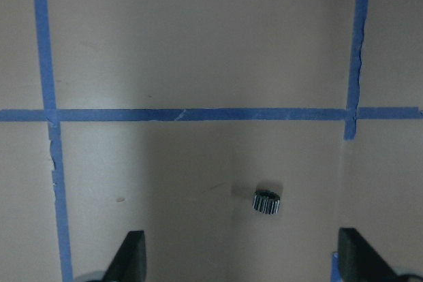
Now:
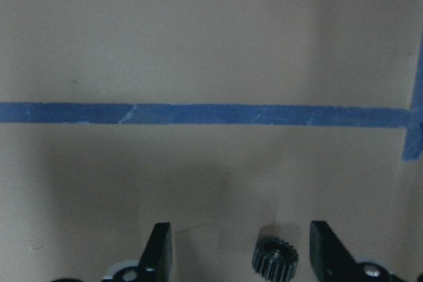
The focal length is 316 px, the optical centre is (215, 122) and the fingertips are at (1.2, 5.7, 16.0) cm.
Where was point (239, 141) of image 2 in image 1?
[245, 130]
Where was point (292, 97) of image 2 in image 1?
[276, 103]
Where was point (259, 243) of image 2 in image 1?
[257, 192]
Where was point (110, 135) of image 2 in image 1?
[169, 128]
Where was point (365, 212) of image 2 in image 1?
[321, 173]
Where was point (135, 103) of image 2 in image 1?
[185, 108]
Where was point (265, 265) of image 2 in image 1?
[261, 205]
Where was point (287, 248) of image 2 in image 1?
[273, 195]
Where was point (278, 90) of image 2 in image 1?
[268, 100]
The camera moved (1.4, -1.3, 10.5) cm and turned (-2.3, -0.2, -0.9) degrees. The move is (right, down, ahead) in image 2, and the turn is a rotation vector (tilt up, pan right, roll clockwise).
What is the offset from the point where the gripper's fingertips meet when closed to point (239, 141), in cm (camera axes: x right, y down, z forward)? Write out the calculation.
Match in image 1: (245, 130)
Lens distortion: small
With the camera's turn undone = (245, 130) rotated by (2.3, 0.2, 0.9) degrees = (246, 118)
Shift in y = 118 - 141 = -23 px
Pixels from centre = 118 - 122 = -4 px
Depth = (focal length * move down - pixels from centre * move ahead) / shift = (316 * (-1.3) - (-4) * 10.5) / (-23) = (-410.8 - (-42)) / (-23) = -368.8 / (-23) = 16.0 cm
Right of the camera = (x - centre x) * depth / focal length = (239 - 215) * 16.0 / 316 = 1.2 cm
Down from the camera = (y - centre y) * depth / focal length = (141 - 122) * 16.0 / 316 = 1.0 cm
From the fingertips = (right, down, depth) - fingertips = (1.2, 1.0, 16.0) - (1.2, 5.7, 16.0) = (0.0, -4.7, 0.0) cm
Between the fingers? no
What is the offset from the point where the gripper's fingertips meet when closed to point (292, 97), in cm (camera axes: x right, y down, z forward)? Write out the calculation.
Match in image 1: (276, 103)
Lens distortion: small
With the camera's turn undone = (276, 103) rotated by (2.3, 0.2, 0.9) degrees = (278, 91)
Shift in x = 278 - 292 = -14 px
Pixels from centre = 278 - 215 = 63 px
Depth = (focal length * move right - pixels from centre * move ahead) / shift = (316 * 1.4 - 63 * 10.5) / (-14) = (442.4 - 661.5) / (-14) = -219.1 / (-14) = 15.7 cm
Right of the camera = (x - centre x) * depth / focal length = (292 - 215) * 15.7 / 316 = 3.8 cm
Down from the camera = (y - centre y) * depth / focal length = (97 - 122) * 15.7 / 316 = -1.2 cm
From the fingertips = (right, down, depth) - fingertips = (3.8, -1.2, 15.7) - (1.2, 5.7, 16.0) = (2.6, -6.9, -0.3) cm
Between the fingers? no
